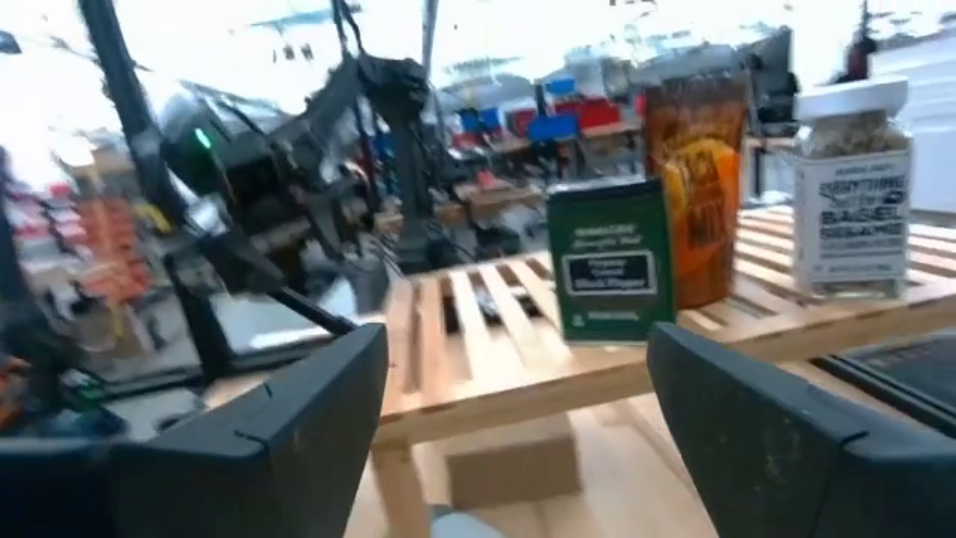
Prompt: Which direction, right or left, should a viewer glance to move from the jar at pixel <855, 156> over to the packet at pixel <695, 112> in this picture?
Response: left

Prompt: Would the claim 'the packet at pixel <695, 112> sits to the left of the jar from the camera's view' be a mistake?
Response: no

